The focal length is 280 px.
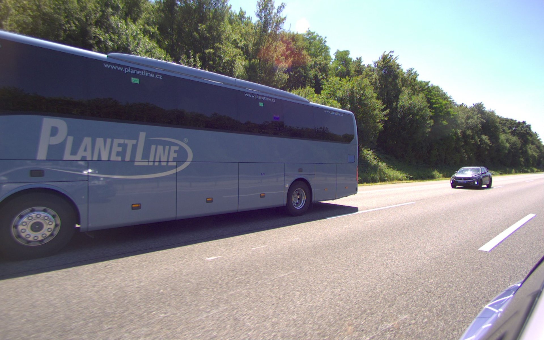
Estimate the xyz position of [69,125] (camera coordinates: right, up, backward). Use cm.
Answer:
(-332, 66, -471)

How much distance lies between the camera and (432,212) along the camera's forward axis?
890 cm

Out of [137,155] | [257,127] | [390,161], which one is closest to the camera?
[137,155]

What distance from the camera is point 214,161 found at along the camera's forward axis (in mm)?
6483

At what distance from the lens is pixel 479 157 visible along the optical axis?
213 ft

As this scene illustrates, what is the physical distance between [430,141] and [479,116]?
2958 cm

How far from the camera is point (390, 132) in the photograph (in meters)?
39.0

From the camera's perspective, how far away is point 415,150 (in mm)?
40936

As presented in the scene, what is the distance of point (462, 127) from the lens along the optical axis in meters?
55.2

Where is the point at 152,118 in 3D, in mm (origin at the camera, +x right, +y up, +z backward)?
(-2322, 934, -5613)

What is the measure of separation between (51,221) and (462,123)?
63.8 meters

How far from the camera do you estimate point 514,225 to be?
23.4ft

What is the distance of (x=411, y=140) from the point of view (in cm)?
3740

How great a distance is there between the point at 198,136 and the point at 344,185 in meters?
5.70

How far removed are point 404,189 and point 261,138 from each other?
1346 cm

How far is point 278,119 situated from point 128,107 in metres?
3.88

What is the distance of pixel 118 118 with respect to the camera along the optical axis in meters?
5.13

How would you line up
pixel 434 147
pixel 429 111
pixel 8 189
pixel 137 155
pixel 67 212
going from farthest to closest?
pixel 434 147 → pixel 429 111 → pixel 137 155 → pixel 67 212 → pixel 8 189

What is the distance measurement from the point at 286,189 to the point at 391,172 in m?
25.0

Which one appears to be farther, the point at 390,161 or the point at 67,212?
the point at 390,161

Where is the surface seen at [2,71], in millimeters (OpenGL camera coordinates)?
(-3921, 1351, -4151)

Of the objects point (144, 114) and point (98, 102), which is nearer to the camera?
point (98, 102)

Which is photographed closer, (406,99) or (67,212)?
(67,212)
